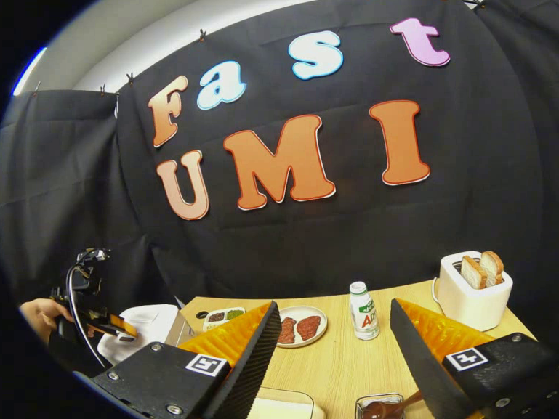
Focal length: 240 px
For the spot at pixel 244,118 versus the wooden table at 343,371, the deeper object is the spot at pixel 244,118.
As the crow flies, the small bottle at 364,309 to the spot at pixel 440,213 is 46.6 cm.
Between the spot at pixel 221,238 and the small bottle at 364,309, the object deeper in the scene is the spot at pixel 221,238.
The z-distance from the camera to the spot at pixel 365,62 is 60.4 cm.
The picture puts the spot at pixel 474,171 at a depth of 56.2 cm.
